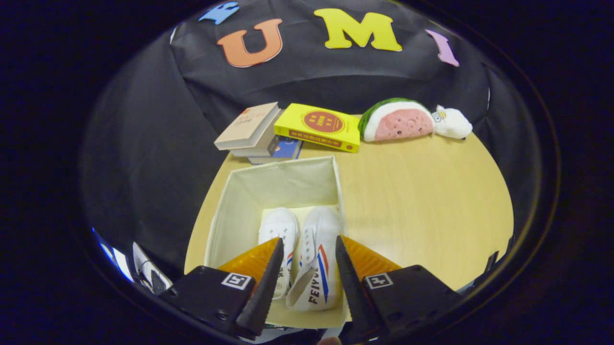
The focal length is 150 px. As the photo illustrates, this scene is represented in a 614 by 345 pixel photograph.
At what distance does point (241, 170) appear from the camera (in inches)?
10.29

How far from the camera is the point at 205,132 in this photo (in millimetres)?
683

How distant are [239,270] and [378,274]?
0.308ft

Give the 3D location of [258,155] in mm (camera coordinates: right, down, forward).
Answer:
(-166, -74, 465)

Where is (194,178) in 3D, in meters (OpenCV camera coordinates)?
(-0.646, 0.014, 0.668)

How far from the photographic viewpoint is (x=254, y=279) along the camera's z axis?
7.2cm

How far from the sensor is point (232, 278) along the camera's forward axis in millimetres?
62

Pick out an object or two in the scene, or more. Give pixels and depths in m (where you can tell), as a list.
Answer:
- watermelon-slice plush [397,120]: 0.391 m
- blue book [283,149]: 0.473 m
- small white plush [451,122]
- yellow book [319,126]: 0.461 m
- tan book [246,125]: 0.482 m

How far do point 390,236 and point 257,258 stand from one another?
292 mm

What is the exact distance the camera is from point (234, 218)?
0.820 ft

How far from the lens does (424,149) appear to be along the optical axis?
16.37 inches

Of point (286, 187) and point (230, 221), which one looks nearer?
point (230, 221)

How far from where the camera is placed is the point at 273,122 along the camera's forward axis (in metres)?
0.509

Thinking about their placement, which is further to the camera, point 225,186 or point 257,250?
point 225,186

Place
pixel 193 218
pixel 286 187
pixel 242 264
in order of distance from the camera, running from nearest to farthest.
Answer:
pixel 242 264 < pixel 286 187 < pixel 193 218

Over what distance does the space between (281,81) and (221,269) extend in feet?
2.472

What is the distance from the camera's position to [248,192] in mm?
308

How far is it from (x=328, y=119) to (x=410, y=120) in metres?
0.276
